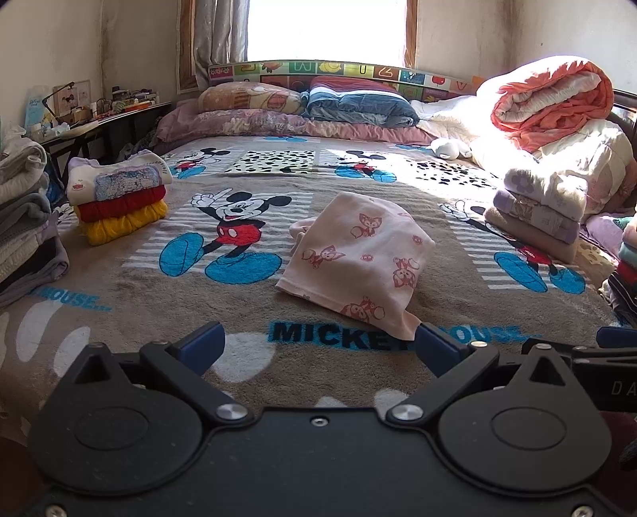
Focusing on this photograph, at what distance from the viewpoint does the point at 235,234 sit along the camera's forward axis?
50.1 centimetres

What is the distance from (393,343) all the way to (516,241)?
0.423m

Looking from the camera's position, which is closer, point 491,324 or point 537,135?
point 491,324

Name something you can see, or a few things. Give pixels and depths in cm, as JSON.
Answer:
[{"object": "Mickey Mouse blanket", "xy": [238, 318], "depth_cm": 33.7}]

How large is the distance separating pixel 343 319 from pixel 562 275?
17.48 inches

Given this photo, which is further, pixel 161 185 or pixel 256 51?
pixel 256 51

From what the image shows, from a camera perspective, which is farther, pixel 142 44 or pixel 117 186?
pixel 142 44

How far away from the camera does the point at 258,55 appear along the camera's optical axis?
150.6 centimetres

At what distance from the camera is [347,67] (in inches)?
59.05

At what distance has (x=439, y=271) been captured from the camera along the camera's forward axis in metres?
0.437

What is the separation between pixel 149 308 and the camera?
1.103 feet

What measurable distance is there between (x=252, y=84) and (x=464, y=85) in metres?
1.302

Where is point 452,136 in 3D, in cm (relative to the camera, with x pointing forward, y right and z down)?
(122.7, 62.6, -56.8)

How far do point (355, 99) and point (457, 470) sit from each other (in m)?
1.482

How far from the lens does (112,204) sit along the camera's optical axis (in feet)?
1.480

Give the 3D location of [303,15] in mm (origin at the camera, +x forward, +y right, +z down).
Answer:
(1365, -104, -1471)

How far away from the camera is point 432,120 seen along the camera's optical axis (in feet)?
4.218

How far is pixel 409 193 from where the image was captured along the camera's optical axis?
0.698 meters
